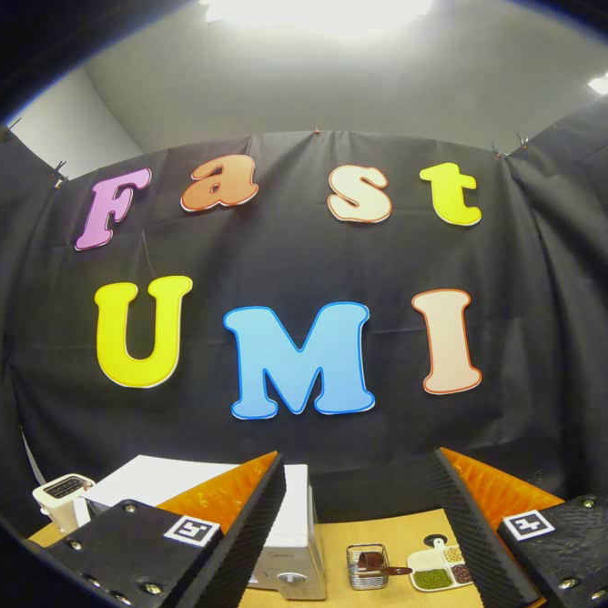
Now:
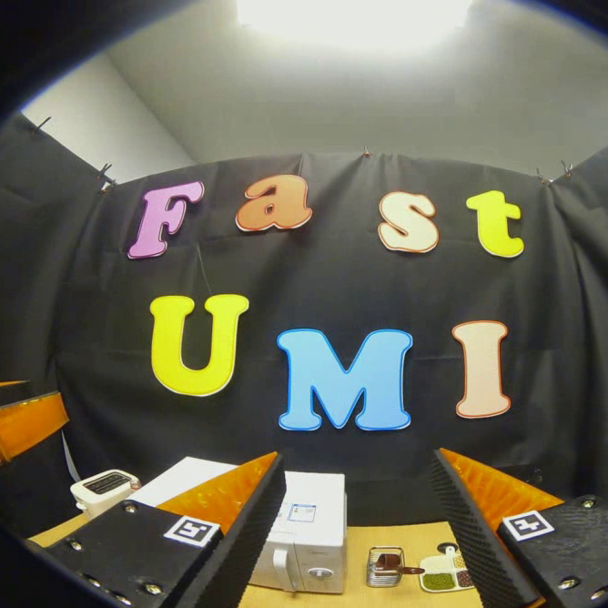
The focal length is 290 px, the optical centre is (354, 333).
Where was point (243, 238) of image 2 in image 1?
[188, 218]
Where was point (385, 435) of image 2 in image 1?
[348, 419]
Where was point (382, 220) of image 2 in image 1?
[332, 192]
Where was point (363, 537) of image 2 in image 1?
[337, 535]
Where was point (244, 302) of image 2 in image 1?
[187, 283]
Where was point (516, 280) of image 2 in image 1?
[476, 249]
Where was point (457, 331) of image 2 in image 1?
[417, 301]
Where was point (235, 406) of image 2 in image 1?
[185, 396]
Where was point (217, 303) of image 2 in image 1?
[161, 286]
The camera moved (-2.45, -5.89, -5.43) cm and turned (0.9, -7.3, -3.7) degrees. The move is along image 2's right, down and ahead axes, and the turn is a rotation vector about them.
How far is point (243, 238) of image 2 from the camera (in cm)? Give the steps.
Same point in image 1: (188, 218)
Lens distortion: too large to triangulate
Depth ≈ 71.6 cm
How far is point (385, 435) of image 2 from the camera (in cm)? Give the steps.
Same point in image 1: (348, 419)
Lens distortion: too large to triangulate
Depth ≈ 70.9 cm
